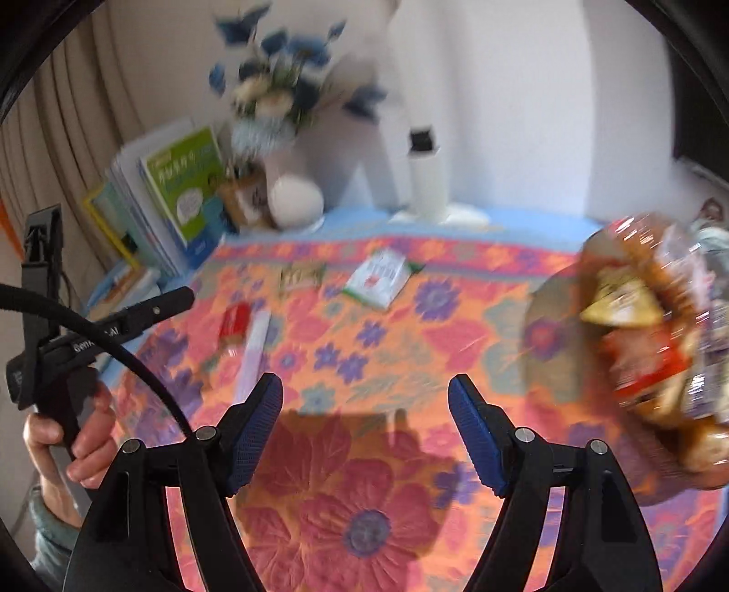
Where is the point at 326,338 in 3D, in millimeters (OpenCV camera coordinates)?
(-36, 33, 272)

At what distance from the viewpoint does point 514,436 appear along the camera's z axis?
0.223ft

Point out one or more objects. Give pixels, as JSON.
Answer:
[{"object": "bowl", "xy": [646, 337]}]

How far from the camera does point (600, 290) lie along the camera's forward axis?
0.519 ft

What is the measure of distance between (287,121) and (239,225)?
245mm

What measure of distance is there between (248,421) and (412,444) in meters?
0.14

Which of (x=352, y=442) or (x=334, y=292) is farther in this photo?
(x=334, y=292)

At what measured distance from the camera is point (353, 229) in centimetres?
39.2

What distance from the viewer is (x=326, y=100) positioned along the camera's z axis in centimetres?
32.4

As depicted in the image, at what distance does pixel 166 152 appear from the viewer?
1.165ft

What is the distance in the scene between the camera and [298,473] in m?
0.18

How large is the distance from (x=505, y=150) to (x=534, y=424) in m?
0.35

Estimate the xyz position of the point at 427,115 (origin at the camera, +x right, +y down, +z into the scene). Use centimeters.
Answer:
(8.0, -23.2, 28.1)

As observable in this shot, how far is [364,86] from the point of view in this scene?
0.981 feet

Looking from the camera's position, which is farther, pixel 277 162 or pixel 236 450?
pixel 277 162

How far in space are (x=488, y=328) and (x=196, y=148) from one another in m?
0.57

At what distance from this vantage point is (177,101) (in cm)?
39.3

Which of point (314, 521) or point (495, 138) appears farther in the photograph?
point (495, 138)
